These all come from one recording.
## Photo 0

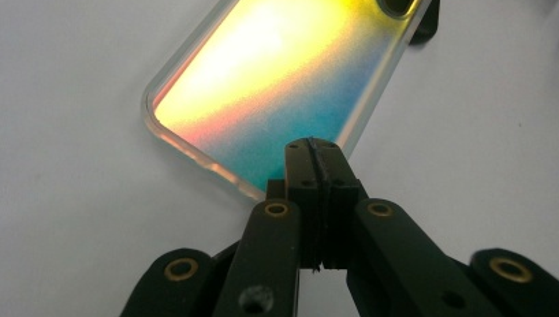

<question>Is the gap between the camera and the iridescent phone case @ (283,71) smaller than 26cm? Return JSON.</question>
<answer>{"result": true}</answer>
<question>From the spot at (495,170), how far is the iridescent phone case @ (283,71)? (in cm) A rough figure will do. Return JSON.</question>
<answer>{"result_cm": 13}</answer>
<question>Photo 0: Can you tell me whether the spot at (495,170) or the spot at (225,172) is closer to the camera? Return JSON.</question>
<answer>{"result": "spot at (225,172)"}</answer>
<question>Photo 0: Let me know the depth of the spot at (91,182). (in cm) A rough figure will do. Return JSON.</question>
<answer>{"result_cm": 10}</answer>
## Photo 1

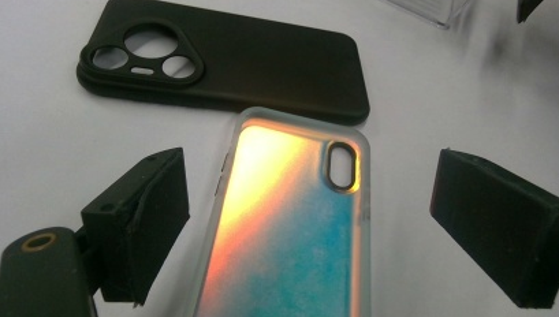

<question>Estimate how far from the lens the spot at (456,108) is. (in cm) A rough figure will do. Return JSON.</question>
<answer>{"result_cm": 21}</answer>
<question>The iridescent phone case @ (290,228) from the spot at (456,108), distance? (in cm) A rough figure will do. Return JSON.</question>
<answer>{"result_cm": 16}</answer>
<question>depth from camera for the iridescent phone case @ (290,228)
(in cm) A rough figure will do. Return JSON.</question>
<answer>{"result_cm": 14}</answer>
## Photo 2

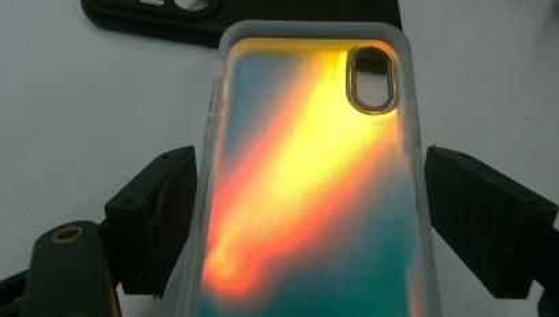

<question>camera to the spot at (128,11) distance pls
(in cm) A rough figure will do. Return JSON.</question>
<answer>{"result_cm": 14}</answer>
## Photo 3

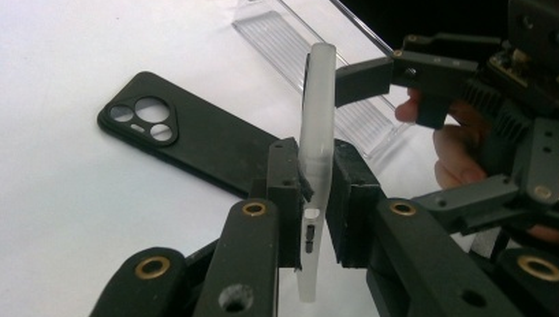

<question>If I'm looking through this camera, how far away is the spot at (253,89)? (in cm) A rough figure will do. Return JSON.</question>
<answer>{"result_cm": 34}</answer>
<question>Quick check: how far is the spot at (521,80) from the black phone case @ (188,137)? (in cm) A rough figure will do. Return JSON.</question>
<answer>{"result_cm": 24}</answer>
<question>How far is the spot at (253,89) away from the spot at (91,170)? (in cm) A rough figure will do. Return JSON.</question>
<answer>{"result_cm": 18}</answer>
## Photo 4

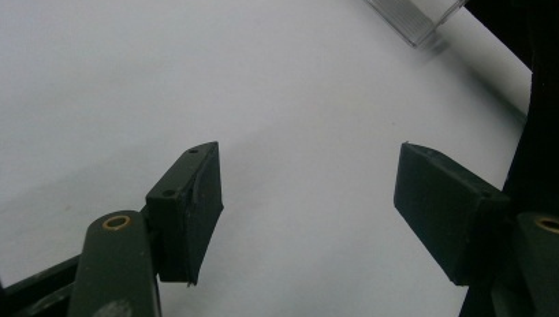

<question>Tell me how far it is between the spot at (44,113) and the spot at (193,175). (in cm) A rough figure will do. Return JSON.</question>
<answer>{"result_cm": 11}</answer>
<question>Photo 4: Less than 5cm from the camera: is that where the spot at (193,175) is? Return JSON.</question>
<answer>{"result": false}</answer>
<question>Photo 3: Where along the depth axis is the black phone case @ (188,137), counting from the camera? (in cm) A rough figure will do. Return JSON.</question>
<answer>{"result_cm": 26}</answer>
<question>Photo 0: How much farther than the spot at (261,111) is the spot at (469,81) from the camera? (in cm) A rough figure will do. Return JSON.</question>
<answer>{"result_cm": 6}</answer>
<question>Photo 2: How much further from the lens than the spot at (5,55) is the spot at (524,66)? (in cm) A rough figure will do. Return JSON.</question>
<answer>{"result_cm": 5}</answer>
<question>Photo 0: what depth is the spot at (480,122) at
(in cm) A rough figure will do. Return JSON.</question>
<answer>{"result_cm": 17}</answer>
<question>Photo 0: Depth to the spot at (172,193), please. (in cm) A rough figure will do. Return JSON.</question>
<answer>{"result_cm": 10}</answer>
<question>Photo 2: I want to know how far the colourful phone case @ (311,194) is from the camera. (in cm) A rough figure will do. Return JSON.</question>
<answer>{"result_cm": 8}</answer>
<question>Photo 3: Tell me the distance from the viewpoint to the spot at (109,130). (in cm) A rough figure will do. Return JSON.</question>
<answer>{"result_cm": 25}</answer>
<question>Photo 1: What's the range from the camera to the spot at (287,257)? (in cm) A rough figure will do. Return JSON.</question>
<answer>{"result_cm": 14}</answer>
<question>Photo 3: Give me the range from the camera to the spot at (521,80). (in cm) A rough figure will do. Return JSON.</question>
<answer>{"result_cm": 16}</answer>
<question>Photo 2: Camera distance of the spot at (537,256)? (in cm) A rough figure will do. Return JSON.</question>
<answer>{"result_cm": 7}</answer>
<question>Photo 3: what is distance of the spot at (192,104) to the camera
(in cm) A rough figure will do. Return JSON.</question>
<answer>{"result_cm": 28}</answer>
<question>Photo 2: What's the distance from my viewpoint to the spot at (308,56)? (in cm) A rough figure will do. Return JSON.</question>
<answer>{"result_cm": 10}</answer>
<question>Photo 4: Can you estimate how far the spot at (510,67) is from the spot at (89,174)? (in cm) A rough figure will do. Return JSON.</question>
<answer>{"result_cm": 53}</answer>
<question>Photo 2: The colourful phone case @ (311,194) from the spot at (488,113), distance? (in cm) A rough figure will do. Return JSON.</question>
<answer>{"result_cm": 14}</answer>
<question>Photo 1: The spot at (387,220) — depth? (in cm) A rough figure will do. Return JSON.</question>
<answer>{"result_cm": 16}</answer>
